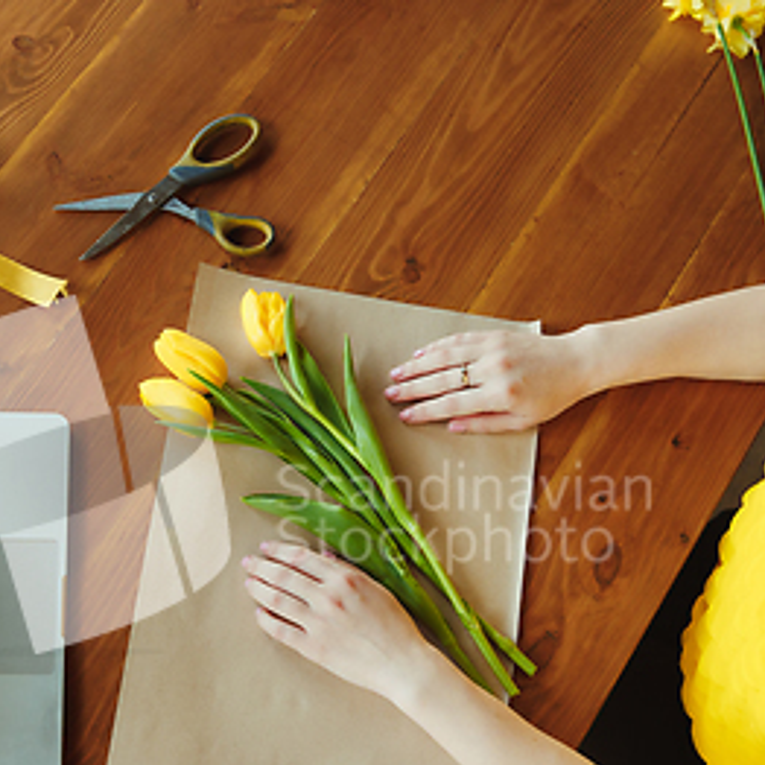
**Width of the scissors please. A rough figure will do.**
92 mm

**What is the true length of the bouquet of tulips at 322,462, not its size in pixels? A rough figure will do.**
387 mm

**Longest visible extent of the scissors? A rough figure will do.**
173 mm

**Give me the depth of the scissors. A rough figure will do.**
973 mm

